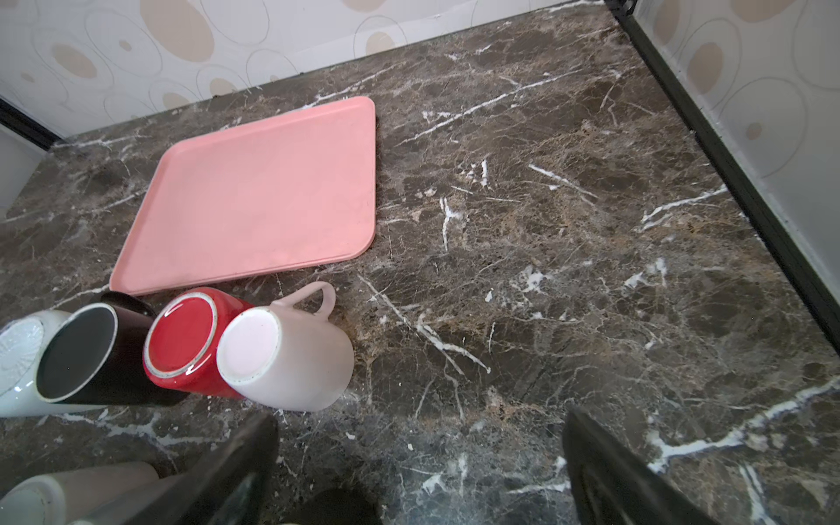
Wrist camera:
Input: If the gripper shifted slightly right, as seen from its camera, would its distance to the black mug @ <92, 359> become smaller or larger?
Output: larger
Input: If this photo were placed immediately to the left of another photo, would the black mug @ <92, 359> be closer to the join than to this photo's outer edge?
Output: no
Input: Sweeping sideways from the photo's centre, which direction gets you to the edge without ever passing the red mug @ <185, 332>, left or right?
Output: right
